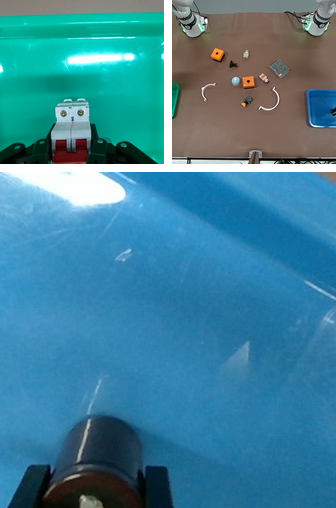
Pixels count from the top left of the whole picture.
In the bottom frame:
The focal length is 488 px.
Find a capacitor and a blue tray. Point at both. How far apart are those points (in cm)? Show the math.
Capacitor: pixel (94, 475), depth ≈ 13.6 cm
Blue tray: pixel (248, 336), depth ≈ 16.6 cm
Difference in the image plane ≈ 6.4 cm
Depth difference = 16.6 − 13.6 = 3.0 cm
Total distance = √(difference in the image plane² + depth difference²) = √(6.4² + 3.0²) = 7.1 cm
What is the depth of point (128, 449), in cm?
15.7
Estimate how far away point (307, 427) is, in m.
0.172
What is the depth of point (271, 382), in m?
0.169
